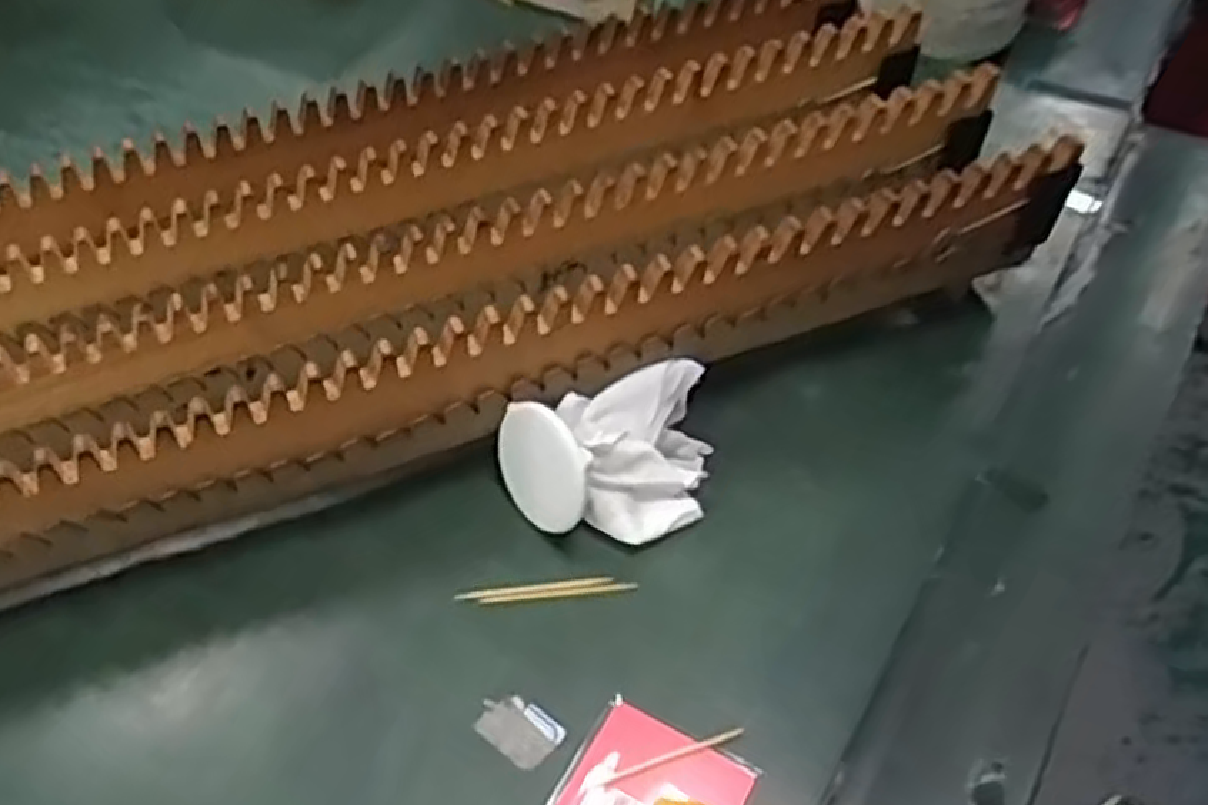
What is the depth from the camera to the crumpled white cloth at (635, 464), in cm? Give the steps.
Edge pixels: (628, 374), (668, 535)
Real size across the line of sight ≈ 6.8 cm
Apparent size = √((668 - 628)² + (535 - 374)²) = 166 px
Focal length ≈ 1020 px
Distance = focal length · real size / apparent size = 1020 · 6.8 / 166 = 41.8 cm
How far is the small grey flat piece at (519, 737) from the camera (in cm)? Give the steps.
Edge pixels: (485, 700), (549, 755)
Real size across the line of sight ≈ 3.1 cm
Apparent size = √((549 - 485)² + (755 - 700)²) = 84 px
Distance = focal length · real size / apparent size = 1020 · 3.1 / 84 = 37.6 cm
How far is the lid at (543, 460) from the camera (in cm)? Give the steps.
Edge pixels: (543, 404), (543, 532)
Real size across the line of sight ≈ 5.1 cm
Apparent size = 532 - 404 = 128 px
Distance = focal length · real size / apparent size = 1020 · 5.1 / 128 = 40.6 cm
